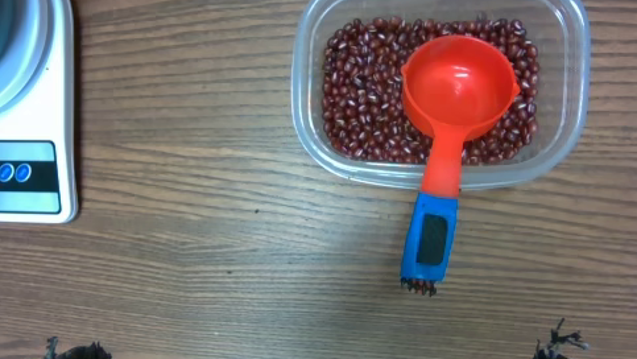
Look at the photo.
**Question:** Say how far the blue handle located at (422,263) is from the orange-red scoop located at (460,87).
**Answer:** Around 12.3 cm

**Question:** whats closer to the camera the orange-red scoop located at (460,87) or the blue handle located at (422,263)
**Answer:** The blue handle

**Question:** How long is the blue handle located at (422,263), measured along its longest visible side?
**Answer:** Around 4.3 cm

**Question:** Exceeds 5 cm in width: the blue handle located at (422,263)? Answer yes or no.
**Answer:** No

